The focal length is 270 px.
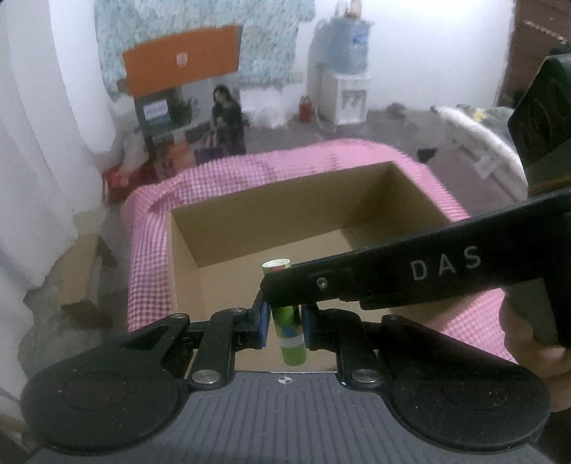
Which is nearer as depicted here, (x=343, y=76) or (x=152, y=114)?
(x=152, y=114)

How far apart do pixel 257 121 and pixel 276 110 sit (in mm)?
153

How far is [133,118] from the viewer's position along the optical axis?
1.457 m

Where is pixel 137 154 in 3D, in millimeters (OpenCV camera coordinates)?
(-801, -424, 1271)

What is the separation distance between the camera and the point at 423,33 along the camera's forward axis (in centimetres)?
149.0

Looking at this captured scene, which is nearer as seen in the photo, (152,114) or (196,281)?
(196,281)

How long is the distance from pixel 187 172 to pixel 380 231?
358 mm

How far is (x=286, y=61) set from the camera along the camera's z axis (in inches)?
60.55

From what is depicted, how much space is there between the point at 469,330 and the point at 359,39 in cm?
170.3

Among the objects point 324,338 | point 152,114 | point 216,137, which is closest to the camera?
point 324,338

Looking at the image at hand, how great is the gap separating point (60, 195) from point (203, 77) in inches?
36.92

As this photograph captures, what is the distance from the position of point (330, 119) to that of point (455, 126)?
1.227 metres

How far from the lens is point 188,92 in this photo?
927mm

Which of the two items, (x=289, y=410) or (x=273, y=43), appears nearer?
(x=289, y=410)

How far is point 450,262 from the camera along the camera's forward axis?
6.2 cm

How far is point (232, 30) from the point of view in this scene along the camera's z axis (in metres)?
0.796

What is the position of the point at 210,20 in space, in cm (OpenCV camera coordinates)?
(-45.1, -127.0, 120.6)

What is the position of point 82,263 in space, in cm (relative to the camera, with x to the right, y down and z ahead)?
(-69.9, 10.5, 73.6)

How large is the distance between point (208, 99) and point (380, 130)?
123.2 cm

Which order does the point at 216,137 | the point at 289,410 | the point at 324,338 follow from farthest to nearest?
the point at 216,137
the point at 324,338
the point at 289,410

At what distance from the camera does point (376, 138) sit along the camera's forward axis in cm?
164.1

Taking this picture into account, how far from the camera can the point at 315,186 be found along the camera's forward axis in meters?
0.344

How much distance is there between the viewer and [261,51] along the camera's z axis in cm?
145.1
